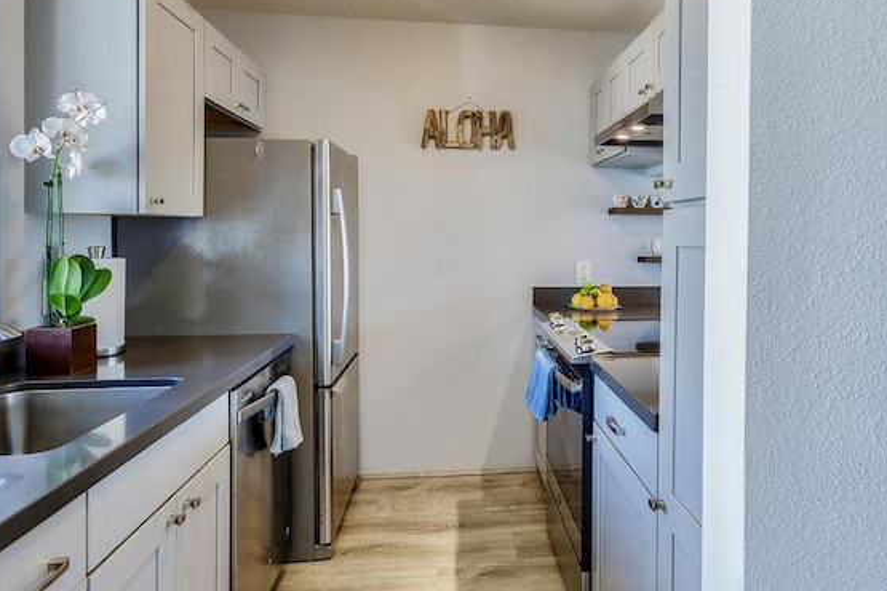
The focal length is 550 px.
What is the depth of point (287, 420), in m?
1.896
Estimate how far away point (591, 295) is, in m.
2.918
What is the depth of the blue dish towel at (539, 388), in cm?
210.6
